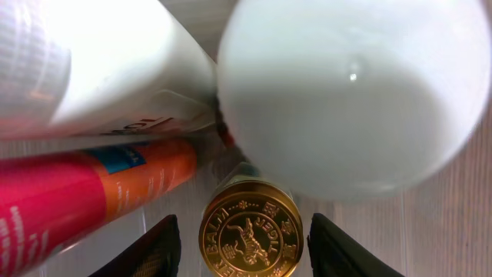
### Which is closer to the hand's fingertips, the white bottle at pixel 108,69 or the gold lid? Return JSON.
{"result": "gold lid"}

